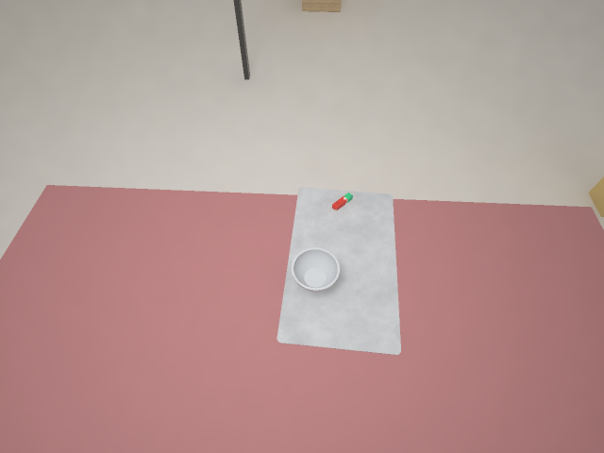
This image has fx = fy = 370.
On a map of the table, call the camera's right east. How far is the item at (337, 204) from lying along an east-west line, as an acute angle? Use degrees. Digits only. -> 42
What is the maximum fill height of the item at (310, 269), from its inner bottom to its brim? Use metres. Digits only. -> 0.043
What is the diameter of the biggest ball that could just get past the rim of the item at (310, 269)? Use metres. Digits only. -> 0.097
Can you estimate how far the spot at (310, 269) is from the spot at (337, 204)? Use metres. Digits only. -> 0.202
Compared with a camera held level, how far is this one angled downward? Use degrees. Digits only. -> 54
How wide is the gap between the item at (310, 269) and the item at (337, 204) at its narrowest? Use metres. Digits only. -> 0.158
